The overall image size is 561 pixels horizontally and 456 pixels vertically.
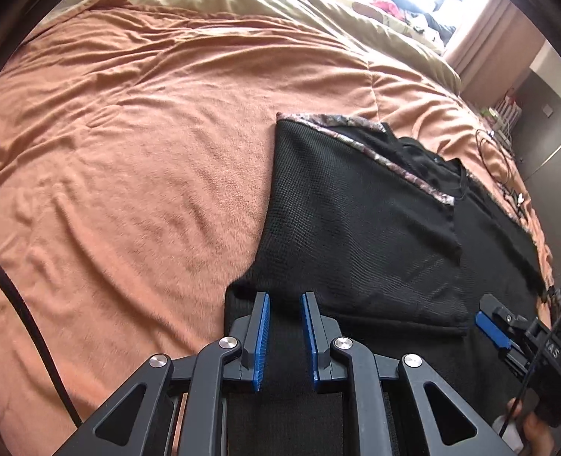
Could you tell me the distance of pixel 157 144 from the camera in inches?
7.68

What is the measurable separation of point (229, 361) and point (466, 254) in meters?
0.297

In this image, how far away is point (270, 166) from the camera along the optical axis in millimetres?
212

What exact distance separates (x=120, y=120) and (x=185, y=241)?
0.190 m

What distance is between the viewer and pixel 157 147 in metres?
0.193

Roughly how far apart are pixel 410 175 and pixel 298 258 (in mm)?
195

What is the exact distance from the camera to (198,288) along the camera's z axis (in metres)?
0.142

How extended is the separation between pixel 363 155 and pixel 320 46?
30.0cm

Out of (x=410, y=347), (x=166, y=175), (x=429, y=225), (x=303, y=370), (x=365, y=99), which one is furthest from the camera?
(x=365, y=99)

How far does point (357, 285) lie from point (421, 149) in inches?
10.53

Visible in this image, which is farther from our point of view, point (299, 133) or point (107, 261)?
point (299, 133)

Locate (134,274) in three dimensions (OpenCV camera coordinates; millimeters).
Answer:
(-101, 31, 133)

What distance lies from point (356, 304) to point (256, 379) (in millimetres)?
106

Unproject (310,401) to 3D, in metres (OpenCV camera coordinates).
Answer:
(0.019, 0.109, 0.114)

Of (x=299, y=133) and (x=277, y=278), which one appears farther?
(x=299, y=133)

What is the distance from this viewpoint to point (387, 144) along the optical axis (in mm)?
273

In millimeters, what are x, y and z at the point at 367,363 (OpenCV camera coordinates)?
(29, 45, 63)

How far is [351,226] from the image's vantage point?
186mm

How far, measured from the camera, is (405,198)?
230 millimetres

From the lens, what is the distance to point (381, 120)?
31.6 centimetres

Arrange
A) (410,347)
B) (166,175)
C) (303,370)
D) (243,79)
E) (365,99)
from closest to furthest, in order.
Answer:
(303,370), (410,347), (166,175), (243,79), (365,99)

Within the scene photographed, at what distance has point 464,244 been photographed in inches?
8.97

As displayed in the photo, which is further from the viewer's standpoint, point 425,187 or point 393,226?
point 425,187
